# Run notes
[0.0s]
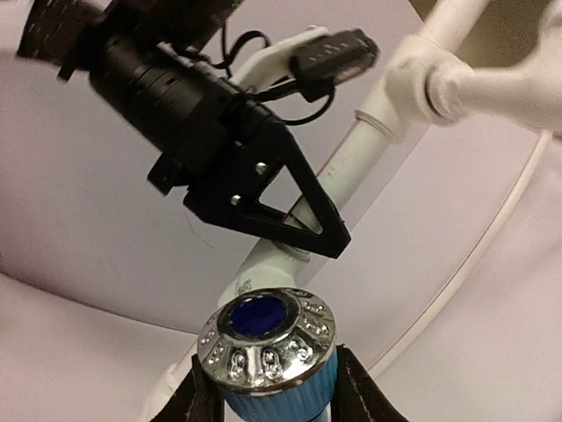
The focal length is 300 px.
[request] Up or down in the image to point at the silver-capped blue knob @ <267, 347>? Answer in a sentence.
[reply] In the gripper's camera frame, the direction toward the silver-capped blue knob @ <267, 347> is up.
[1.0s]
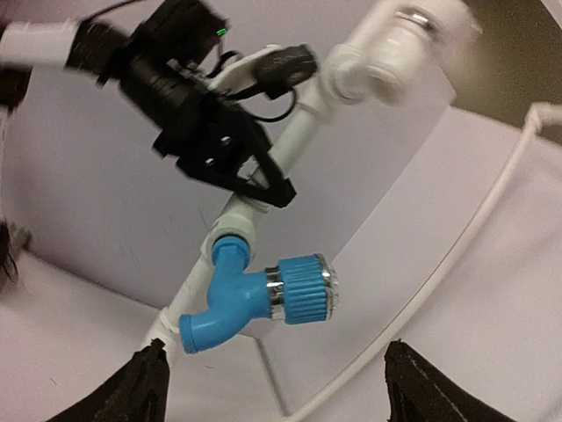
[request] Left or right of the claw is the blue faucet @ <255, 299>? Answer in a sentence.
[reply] In the photo, the blue faucet @ <255, 299> is found to the left of the gripper.
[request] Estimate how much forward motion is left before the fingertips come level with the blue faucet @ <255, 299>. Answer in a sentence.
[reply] Projected onto the approach axis, the distance from the fingertips to the blue faucet @ <255, 299> comes to 2 in.
